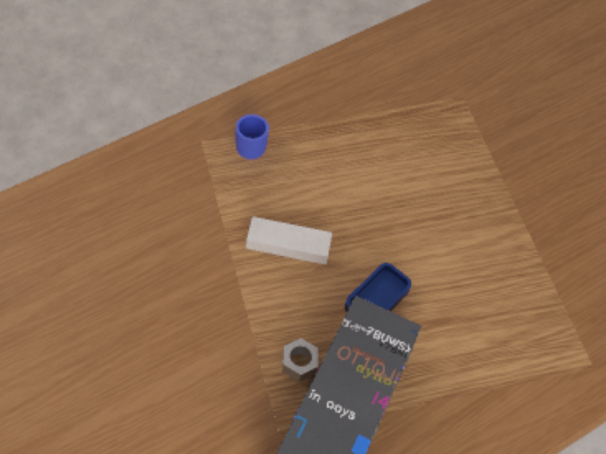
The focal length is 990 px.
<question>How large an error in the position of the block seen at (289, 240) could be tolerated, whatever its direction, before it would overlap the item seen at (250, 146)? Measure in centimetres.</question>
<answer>8.3 centimetres</answer>
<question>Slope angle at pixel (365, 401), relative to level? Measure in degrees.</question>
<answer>0°</answer>
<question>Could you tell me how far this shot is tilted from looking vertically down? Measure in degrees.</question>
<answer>33°</answer>
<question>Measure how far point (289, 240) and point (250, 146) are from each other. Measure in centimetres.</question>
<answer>11.8 centimetres</answer>
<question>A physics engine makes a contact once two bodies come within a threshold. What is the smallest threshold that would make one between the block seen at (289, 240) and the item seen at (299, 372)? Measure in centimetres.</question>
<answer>9.4 centimetres</answer>
